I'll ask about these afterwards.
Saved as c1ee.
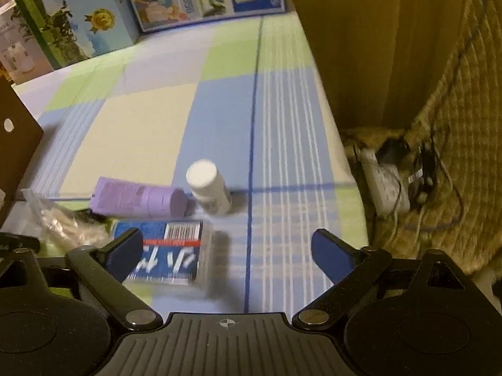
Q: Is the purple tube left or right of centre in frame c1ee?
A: left
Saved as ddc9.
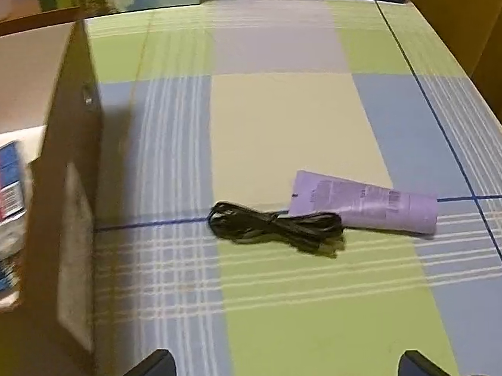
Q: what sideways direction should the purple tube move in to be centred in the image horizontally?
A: left
